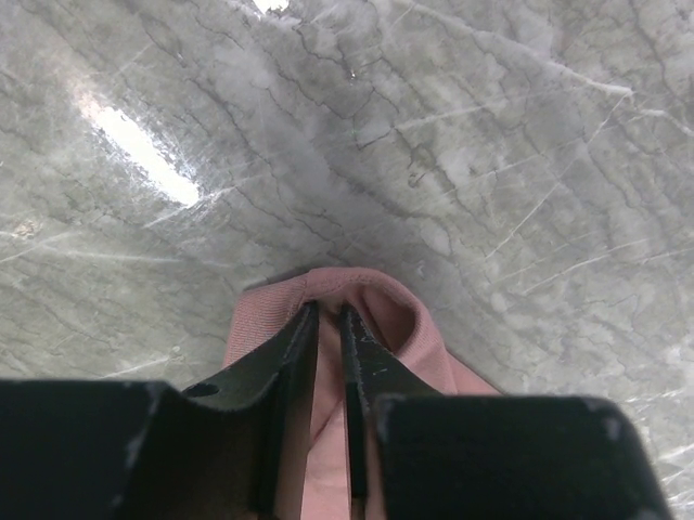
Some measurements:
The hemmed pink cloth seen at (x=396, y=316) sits 27 mm from the gripper's fingertips.
